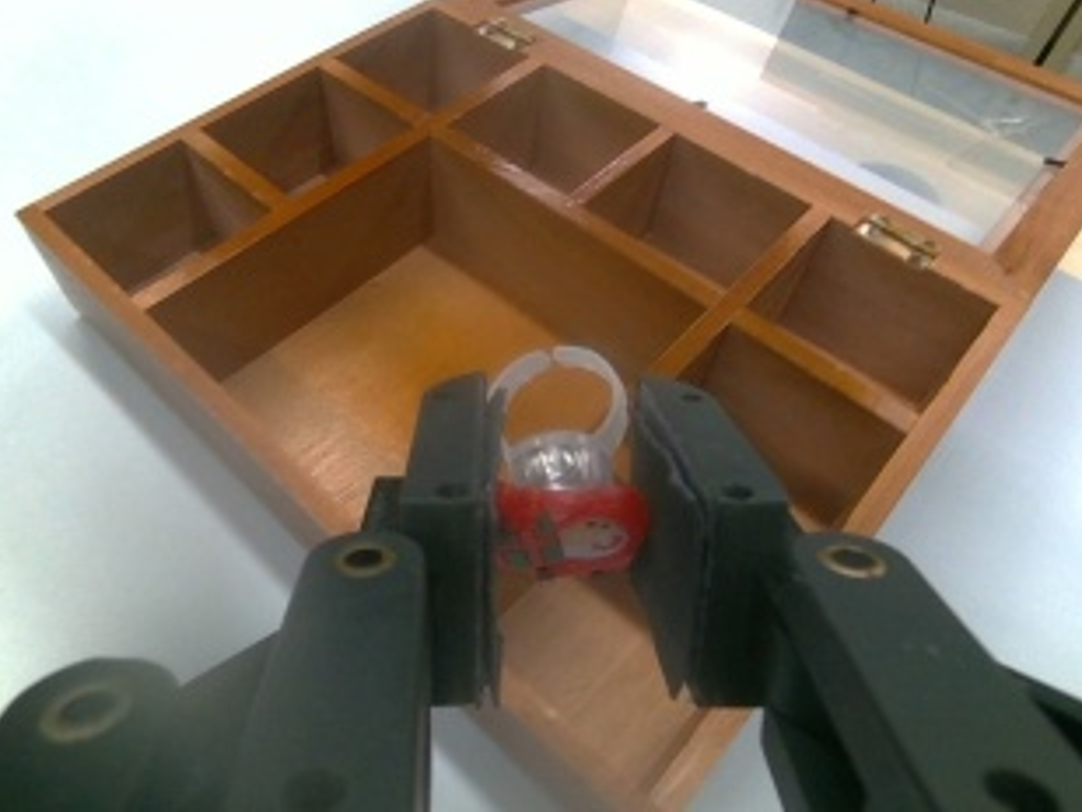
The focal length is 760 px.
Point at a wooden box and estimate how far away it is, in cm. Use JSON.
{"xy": [460, 201], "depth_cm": 28.2}
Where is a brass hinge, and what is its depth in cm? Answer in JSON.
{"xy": [912, 246], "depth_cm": 24.4}
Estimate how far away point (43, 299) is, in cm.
29.3
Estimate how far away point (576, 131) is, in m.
0.307
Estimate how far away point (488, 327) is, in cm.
28.3
